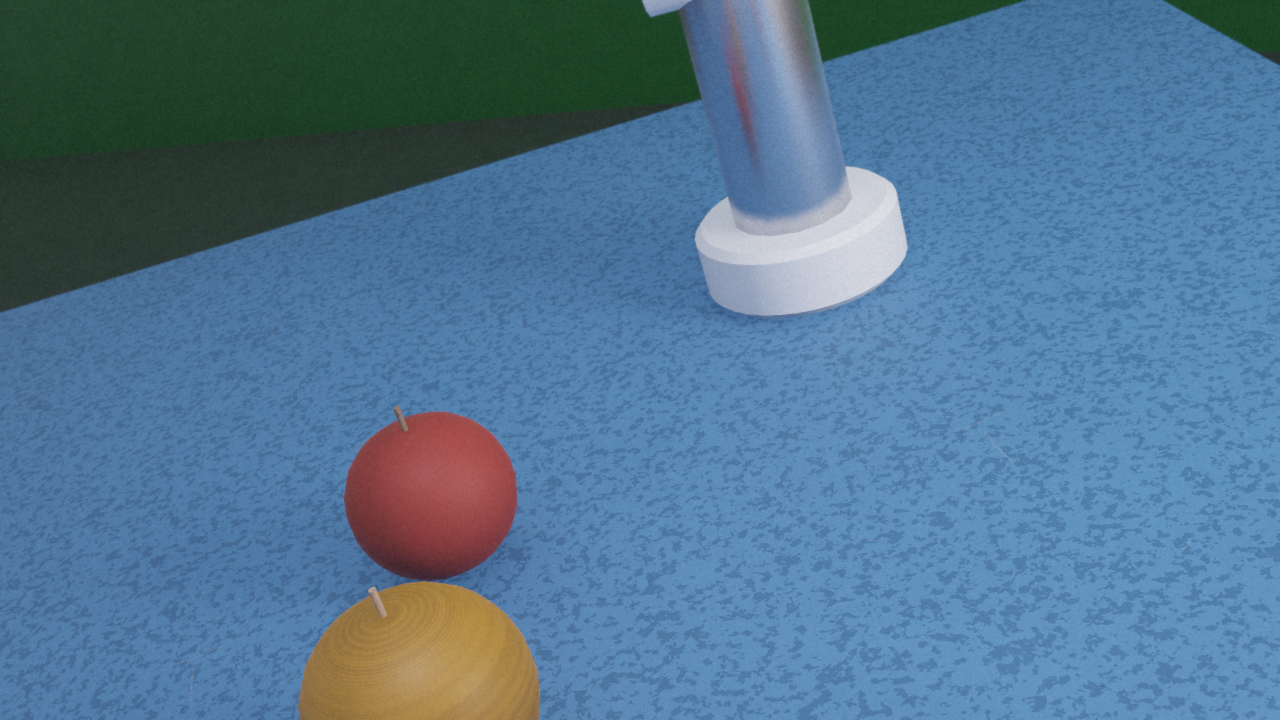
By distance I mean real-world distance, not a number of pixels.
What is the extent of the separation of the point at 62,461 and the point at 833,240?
416 millimetres

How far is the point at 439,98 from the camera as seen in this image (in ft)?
10.617

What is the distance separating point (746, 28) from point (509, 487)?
0.230 meters

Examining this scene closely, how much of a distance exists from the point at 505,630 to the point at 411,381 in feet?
1.013

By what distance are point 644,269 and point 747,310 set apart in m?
0.102

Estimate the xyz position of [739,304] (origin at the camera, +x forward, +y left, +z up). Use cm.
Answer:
(72.5, -4.7, 2.6)

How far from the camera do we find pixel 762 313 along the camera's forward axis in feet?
2.358

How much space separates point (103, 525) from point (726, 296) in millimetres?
314

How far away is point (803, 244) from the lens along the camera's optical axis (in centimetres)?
70.1

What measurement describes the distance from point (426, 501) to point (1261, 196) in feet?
1.327

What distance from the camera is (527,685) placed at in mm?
474

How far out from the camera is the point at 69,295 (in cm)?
102.1

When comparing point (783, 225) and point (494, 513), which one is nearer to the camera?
point (494, 513)

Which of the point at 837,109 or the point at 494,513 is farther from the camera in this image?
the point at 837,109

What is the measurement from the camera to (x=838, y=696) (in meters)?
0.488

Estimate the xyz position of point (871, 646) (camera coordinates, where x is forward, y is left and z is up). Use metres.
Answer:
(0.504, -0.076, -0.094)

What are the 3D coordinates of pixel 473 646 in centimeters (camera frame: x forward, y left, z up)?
(46.3, 5.0, -8.7)

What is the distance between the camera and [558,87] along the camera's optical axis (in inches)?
121.29

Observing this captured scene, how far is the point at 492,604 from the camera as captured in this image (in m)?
0.490

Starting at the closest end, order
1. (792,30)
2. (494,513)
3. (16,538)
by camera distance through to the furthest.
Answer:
(494,513), (792,30), (16,538)

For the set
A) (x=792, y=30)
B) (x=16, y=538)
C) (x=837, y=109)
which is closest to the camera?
(x=792, y=30)

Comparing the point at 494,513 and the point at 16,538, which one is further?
the point at 16,538

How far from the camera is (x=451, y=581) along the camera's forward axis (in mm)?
604
